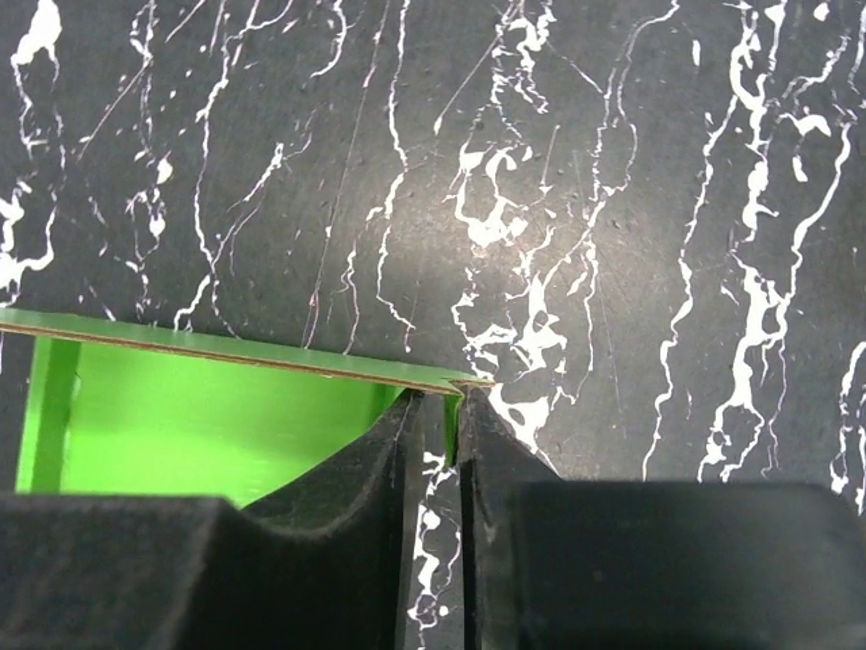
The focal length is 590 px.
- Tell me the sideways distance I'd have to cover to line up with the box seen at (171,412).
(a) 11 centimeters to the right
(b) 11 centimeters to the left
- (b)
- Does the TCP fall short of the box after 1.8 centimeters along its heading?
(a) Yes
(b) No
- (a)
